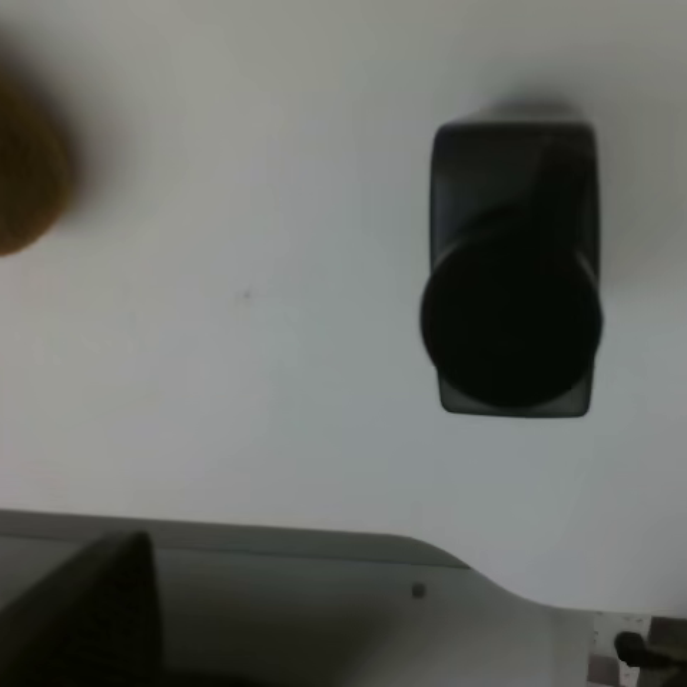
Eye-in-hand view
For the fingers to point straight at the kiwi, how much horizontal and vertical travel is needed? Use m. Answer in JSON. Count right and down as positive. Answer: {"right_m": -0.127, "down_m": -0.026}
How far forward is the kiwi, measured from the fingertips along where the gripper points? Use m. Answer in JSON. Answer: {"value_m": 0.167}
